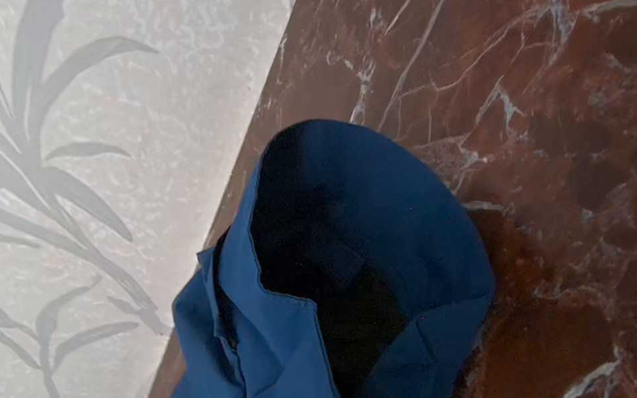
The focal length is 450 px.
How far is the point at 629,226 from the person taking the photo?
0.693 feet

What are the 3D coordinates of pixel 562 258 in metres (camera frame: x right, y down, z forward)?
(0.122, 0.030, 0.230)

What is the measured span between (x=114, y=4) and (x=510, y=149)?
0.462 meters

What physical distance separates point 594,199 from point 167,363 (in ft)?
1.971

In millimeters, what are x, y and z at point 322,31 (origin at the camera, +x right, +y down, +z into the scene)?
(2, -161, 497)

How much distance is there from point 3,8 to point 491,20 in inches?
18.93

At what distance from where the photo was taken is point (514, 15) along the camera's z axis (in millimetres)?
299

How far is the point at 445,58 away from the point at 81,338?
2.006 ft

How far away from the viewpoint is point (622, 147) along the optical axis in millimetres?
225

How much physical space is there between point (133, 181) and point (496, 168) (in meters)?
0.479

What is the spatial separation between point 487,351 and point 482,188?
0.091 meters

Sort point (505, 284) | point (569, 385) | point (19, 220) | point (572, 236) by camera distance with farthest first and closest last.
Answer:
point (19, 220), point (505, 284), point (572, 236), point (569, 385)

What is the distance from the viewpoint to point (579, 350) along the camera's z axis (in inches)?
8.30

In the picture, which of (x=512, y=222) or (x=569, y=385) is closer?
(x=569, y=385)

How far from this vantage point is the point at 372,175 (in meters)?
0.267

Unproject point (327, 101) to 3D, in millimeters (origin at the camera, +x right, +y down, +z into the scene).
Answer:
(7, -85, 453)

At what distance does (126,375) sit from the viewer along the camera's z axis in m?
0.693

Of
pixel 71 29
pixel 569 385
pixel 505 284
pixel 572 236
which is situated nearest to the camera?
pixel 569 385

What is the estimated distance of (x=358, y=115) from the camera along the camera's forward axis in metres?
0.406

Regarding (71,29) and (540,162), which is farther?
(71,29)

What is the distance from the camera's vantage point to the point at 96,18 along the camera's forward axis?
0.522 metres

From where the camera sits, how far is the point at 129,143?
0.581 metres
